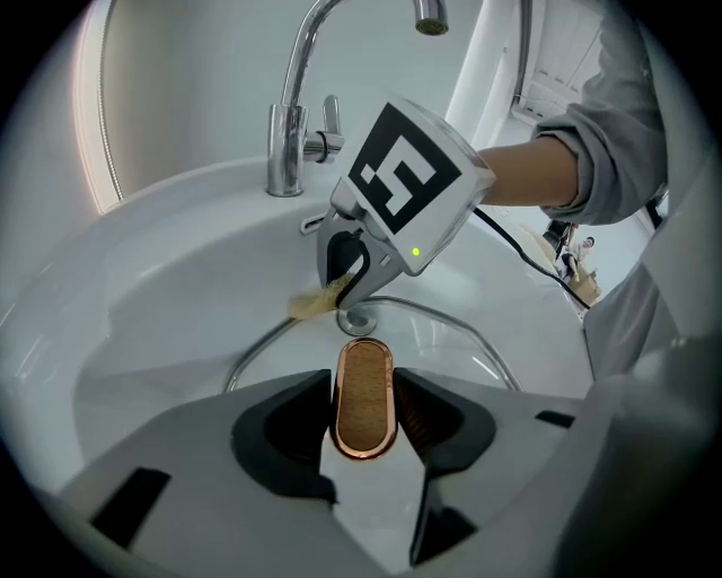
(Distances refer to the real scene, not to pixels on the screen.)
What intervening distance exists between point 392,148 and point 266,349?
237 mm

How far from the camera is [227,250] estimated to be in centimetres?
12.9

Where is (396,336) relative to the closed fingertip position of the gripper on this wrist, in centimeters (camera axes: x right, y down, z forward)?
(4.8, 2.4, 15.0)

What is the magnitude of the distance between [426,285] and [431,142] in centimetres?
31.7

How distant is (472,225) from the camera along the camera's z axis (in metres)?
0.342

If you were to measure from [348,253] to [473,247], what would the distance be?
12.90 inches

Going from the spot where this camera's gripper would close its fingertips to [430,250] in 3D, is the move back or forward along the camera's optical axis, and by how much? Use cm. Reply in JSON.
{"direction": "back", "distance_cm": 2.2}

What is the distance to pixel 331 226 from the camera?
161mm

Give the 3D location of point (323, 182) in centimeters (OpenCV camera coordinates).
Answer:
(-6.2, -17.4, 24.9)

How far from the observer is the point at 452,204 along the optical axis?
0.069 m

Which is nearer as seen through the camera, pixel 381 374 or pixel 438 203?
pixel 438 203

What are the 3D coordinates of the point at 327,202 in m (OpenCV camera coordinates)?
(-0.045, -0.115, 0.211)

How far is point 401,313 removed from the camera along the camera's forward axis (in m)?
0.292

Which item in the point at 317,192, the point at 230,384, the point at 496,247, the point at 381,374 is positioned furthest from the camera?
the point at 496,247

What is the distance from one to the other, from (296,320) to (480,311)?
362 mm

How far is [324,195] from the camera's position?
21.8 cm

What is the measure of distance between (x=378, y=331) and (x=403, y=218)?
20.2 cm

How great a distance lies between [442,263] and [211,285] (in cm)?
43.5

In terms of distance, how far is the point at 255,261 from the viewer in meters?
0.157

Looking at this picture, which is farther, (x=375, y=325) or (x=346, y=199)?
(x=375, y=325)

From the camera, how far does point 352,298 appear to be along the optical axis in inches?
7.10

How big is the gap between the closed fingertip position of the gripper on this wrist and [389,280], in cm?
7.6

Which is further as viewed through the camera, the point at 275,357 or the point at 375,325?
the point at 375,325

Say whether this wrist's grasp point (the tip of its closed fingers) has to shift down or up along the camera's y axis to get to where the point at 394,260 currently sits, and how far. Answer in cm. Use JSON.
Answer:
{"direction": "up", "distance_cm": 7.7}

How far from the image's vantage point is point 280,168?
0.542ft

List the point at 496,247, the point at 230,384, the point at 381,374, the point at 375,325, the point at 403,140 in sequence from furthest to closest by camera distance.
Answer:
the point at 496,247 > the point at 375,325 > the point at 230,384 > the point at 381,374 > the point at 403,140

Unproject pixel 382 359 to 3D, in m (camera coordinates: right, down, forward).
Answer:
(0.014, 0.045, 0.102)
